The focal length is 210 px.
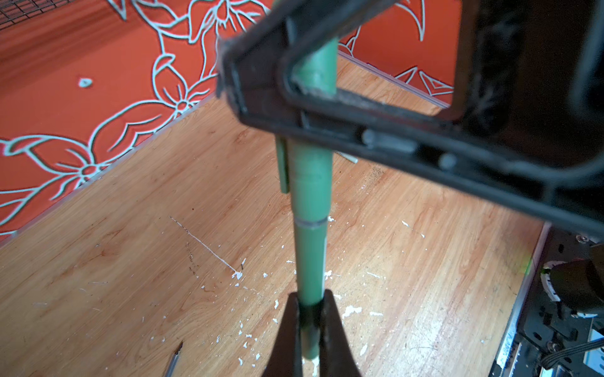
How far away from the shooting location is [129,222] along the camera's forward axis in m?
0.40

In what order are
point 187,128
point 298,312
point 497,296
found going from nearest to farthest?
1. point 298,312
2. point 497,296
3. point 187,128

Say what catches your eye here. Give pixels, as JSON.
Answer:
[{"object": "matching green pen cap", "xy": [308, 183]}]

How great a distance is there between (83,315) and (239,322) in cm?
24.7

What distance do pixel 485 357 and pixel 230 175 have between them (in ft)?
1.60

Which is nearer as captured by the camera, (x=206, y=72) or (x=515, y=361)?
(x=515, y=361)

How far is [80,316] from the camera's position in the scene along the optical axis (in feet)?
1.07

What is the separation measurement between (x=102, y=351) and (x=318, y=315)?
41.3cm

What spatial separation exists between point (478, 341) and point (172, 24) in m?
0.74

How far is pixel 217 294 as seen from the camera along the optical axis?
335 mm

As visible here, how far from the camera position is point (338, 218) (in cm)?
38.7

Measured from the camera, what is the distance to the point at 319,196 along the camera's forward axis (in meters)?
0.06

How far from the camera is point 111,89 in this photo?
0.41 metres

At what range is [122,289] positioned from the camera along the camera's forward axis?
34.4 centimetres

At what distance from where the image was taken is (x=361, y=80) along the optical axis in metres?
0.56

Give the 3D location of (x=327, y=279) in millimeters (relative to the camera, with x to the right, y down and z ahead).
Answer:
(36, 147, 341)

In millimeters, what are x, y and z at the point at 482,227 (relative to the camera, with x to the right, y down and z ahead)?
(310, 75, 371)

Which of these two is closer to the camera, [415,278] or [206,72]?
[415,278]
